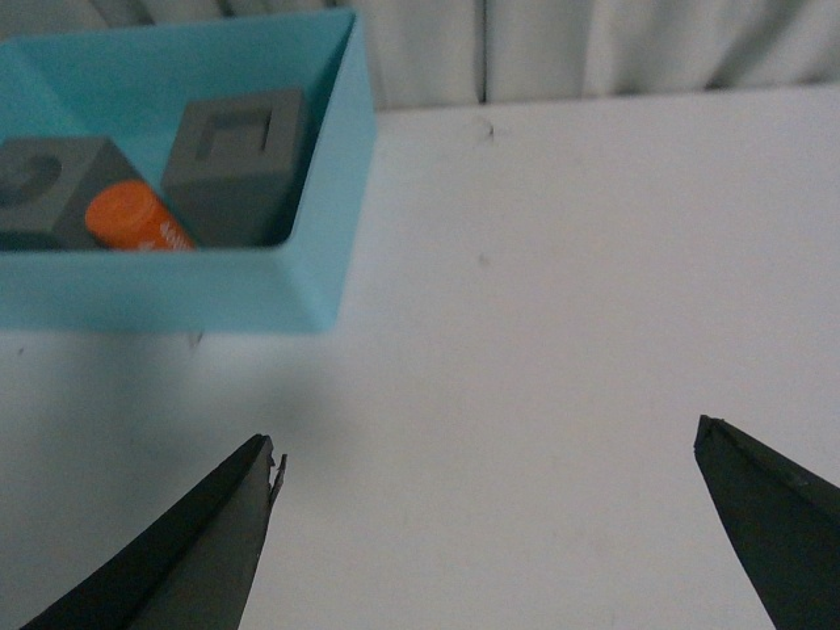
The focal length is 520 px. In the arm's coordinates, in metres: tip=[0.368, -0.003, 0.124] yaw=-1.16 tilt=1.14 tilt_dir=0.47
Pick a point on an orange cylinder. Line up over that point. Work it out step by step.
Orange cylinder: at (126, 215)
Where the gripper would land: (487, 593)
Offset right in the image ≈ -0.222 m
Offset up in the image ≈ 0.214 m
Image right, in the arm's axes = (cos(yaw), sin(yaw)) = (cos(-1.16), sin(-1.16)) = (0.399, -0.917)
Image up, in the arm's axes = (-sin(yaw), cos(yaw)) = (0.917, 0.399)
Move = offset right × image right + offset up × image up = -0.222 × (0.399, -0.917) + 0.214 × (0.917, 0.399) = (0.108, 0.289) m
Goal = tip + move = (0.368, -0.003) + (0.108, 0.289) = (0.476, 0.286) m
Distance to move = √(0.108² + 0.289²) = 0.309 m
Lined up before moving (within 0.02 m)? 0.309 ≥ 0.02, so no
